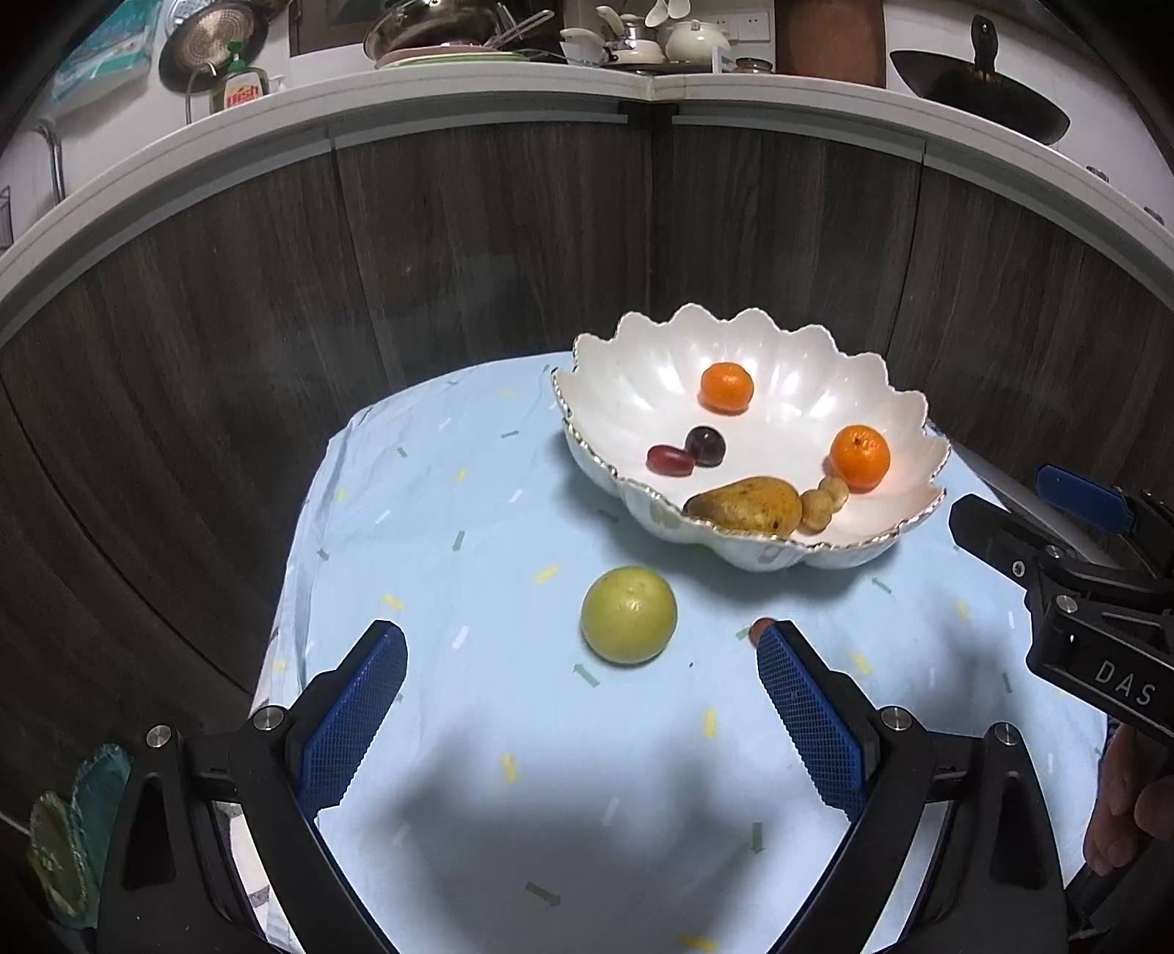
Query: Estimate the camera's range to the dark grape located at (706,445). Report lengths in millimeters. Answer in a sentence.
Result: Looking through the camera, the dark grape located at (706,445) is about 301 millimeters away.
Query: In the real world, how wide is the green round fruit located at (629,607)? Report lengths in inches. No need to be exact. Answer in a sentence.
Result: The green round fruit located at (629,607) has a width of 2 inches.
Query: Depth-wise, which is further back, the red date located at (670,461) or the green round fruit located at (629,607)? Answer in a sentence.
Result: Of the red date located at (670,461) and the green round fruit located at (629,607), the one farther from the camera is the red date.
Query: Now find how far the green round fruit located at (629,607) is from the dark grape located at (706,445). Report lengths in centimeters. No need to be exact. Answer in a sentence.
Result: The vector from the dark grape located at (706,445) to the green round fruit located at (629,607) has a length of 15 centimeters.
